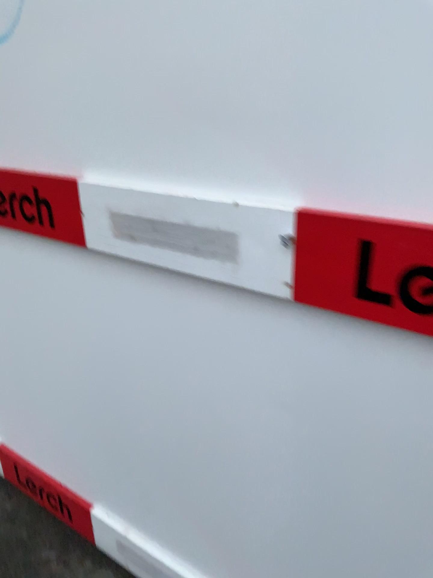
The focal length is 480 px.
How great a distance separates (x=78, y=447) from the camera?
139 centimetres

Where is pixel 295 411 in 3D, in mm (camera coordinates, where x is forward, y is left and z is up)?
(855, -142, -227)

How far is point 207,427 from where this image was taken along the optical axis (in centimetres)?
102

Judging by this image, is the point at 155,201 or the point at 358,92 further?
the point at 155,201

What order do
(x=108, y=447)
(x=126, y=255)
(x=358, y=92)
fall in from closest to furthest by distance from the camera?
(x=358, y=92), (x=126, y=255), (x=108, y=447)

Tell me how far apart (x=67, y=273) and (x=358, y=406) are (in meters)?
0.73

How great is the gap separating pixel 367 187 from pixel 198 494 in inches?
31.9

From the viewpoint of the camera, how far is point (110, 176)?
94cm

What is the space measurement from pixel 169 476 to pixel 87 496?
439 millimetres

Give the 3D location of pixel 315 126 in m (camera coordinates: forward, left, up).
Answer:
(0.66, -0.14, 0.21)

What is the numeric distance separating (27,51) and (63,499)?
4.21ft

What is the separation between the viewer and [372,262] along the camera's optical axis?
0.65 metres

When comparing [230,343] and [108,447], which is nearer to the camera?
[230,343]

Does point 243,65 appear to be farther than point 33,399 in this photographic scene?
No

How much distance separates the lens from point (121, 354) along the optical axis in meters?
1.12

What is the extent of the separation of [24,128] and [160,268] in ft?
1.52

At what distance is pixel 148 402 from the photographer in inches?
44.0

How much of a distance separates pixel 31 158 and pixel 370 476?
939 millimetres

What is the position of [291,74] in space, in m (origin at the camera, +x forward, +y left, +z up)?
(0.66, -0.10, 0.28)

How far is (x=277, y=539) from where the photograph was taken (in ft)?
3.26

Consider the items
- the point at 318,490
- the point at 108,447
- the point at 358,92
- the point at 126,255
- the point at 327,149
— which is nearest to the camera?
the point at 358,92

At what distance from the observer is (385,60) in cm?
58

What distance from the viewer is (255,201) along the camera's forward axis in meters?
0.76
